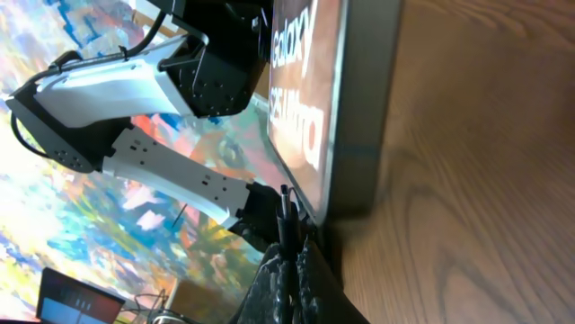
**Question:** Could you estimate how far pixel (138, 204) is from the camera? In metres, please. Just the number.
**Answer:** 1.277

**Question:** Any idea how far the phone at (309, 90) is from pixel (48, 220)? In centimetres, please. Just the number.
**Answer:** 174.7

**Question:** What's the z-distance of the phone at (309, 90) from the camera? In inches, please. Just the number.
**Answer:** 2.0

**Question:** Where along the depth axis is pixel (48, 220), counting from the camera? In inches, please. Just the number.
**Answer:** 53.5

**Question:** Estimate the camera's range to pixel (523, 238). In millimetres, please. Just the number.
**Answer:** 247

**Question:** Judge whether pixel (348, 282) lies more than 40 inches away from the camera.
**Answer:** no

